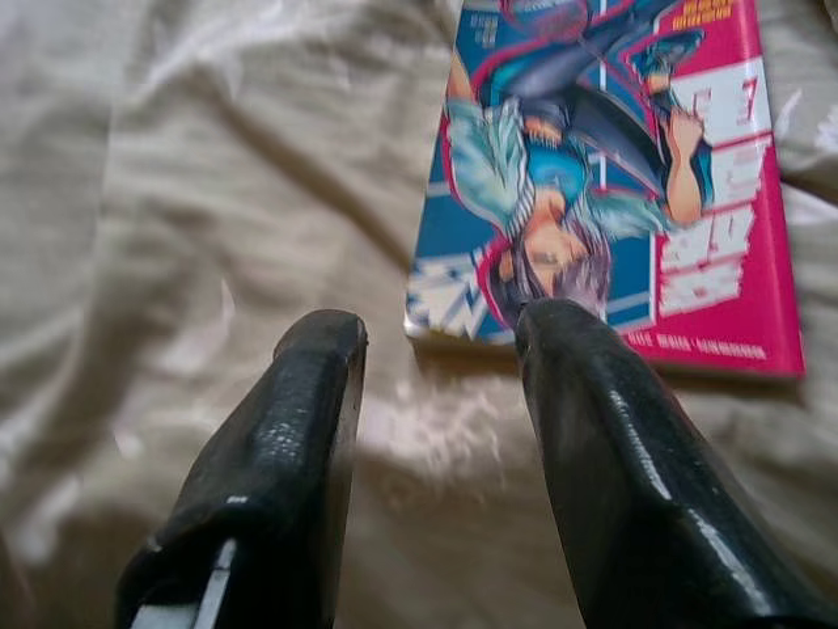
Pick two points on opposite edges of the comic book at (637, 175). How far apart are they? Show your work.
True size: about 14.2 cm
Edge pixels: (434, 155), (779, 189)
Apparent size = sqrt((779 - 434)^2 + (189 - 155)^2) = 347 px
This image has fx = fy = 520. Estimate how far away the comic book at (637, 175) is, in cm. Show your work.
Distance = focal length * true size / apparent size = 520 * 14.2 / 347 = 21.3 cm
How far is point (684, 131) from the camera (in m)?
0.224
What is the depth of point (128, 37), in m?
0.308
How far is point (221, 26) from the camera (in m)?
0.298
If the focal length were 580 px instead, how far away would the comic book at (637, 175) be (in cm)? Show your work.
Distance = focal length * true size / apparent size = 580 * 14.2 / 347 = 23.7 cm
